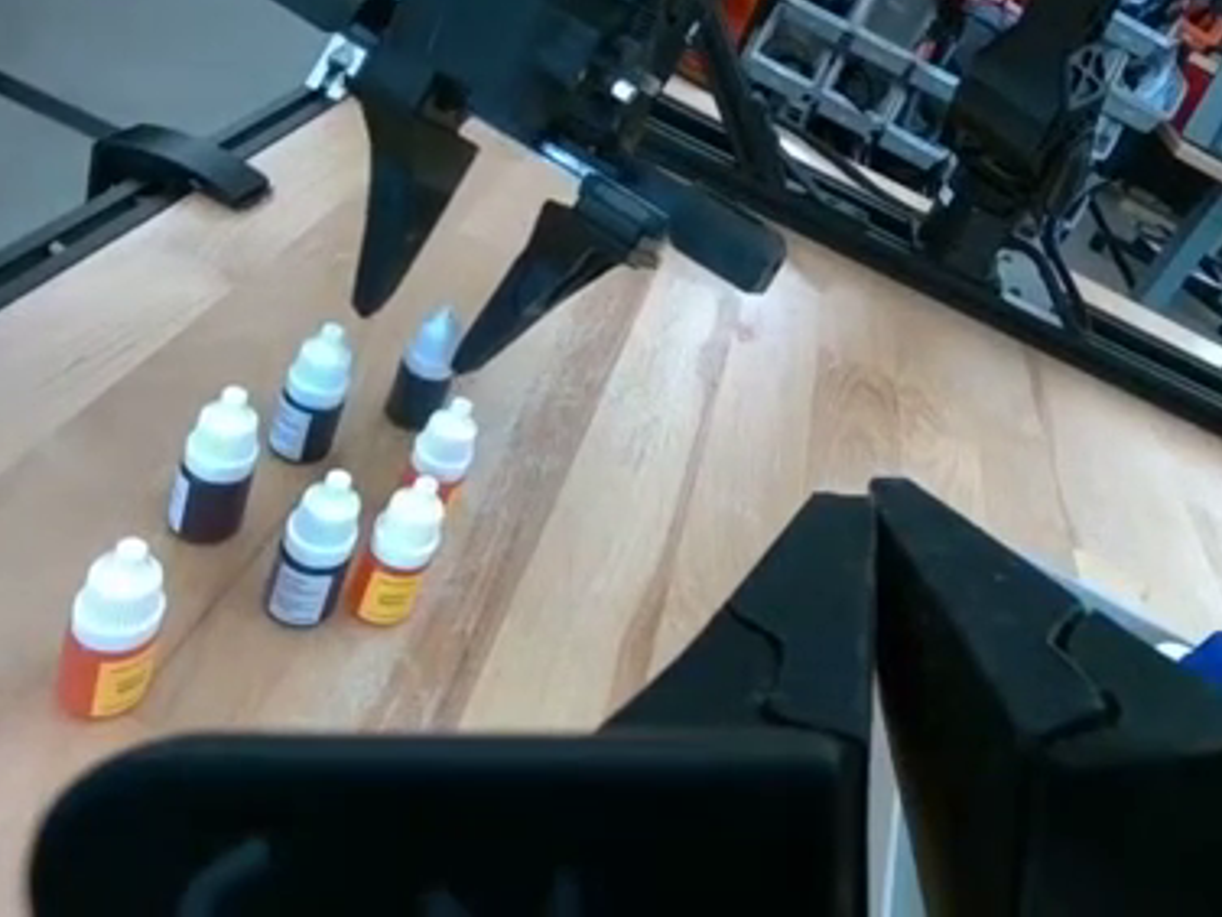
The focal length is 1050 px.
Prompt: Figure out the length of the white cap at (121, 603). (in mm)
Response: 24 millimeters.

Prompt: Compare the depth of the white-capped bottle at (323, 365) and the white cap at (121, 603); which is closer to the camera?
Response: The closer one is the white cap.

